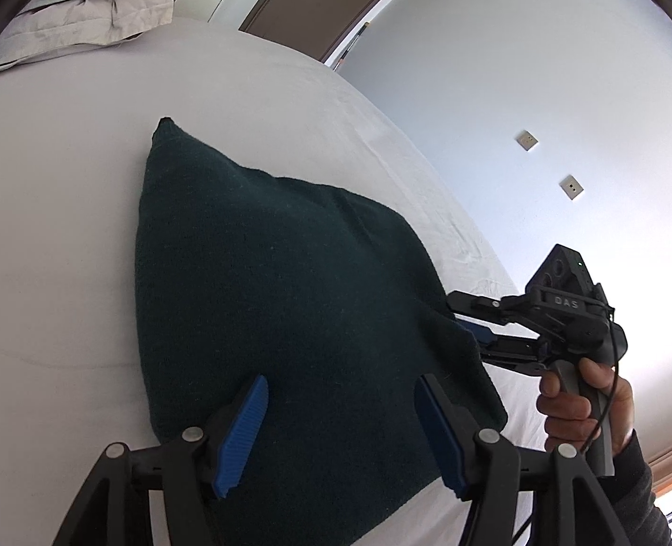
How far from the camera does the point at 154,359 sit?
106mm

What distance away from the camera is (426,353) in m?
0.205

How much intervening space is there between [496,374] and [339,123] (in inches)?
19.38

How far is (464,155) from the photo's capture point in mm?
1459

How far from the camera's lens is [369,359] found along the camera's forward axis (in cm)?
16.8

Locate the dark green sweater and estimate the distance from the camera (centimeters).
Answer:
[270,283], 15.1 centimeters

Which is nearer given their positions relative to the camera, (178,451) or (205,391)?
(178,451)

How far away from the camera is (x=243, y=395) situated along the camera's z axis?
3.96 inches

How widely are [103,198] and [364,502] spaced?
0.239m

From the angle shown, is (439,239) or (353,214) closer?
(353,214)

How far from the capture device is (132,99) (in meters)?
0.215

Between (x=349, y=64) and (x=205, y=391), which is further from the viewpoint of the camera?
(x=349, y=64)

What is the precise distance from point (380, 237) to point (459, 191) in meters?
1.474

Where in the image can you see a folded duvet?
(95, 13)

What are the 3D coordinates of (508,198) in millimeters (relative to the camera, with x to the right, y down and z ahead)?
(900, -418, 1305)

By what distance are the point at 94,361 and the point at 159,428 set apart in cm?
4.5

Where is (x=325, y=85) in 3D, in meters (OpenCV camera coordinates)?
(-0.031, -0.536, 0.701)

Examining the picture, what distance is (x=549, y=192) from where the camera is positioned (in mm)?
1141

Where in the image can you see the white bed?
(58, 211)

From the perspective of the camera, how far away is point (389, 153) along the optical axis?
0.556m
